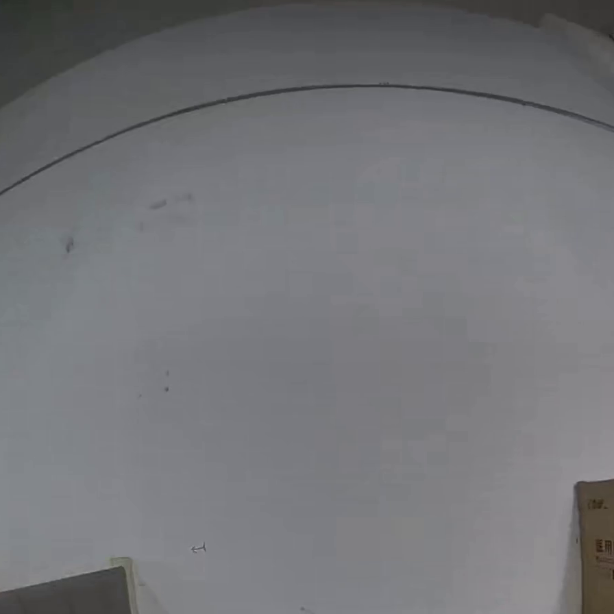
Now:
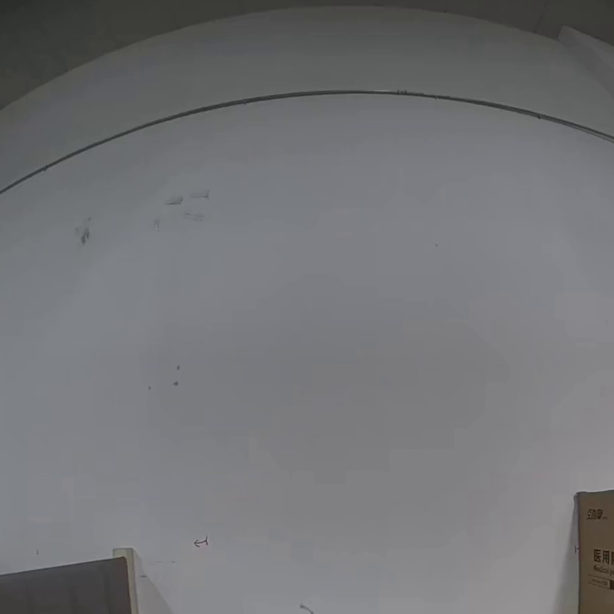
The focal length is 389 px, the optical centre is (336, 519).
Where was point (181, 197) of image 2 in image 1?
[164, 199]
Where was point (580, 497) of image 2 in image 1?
[579, 487]
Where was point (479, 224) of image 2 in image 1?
[467, 213]
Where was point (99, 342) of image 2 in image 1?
[87, 350]
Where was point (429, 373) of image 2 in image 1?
[422, 367]
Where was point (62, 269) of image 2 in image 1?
[48, 279]
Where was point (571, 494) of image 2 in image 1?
[570, 484]
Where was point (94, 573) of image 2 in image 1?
[92, 584]
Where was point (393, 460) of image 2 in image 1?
[389, 457]
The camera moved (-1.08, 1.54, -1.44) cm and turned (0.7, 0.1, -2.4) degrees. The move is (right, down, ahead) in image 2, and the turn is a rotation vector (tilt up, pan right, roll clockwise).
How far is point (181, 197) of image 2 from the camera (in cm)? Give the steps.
Same point in image 1: (164, 199)
Lens distortion: too large to triangulate
Depth ~ 123.4 cm
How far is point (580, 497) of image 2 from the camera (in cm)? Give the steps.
Same point in image 1: (579, 487)
Lens distortion: too large to triangulate
Depth ~ 116.6 cm
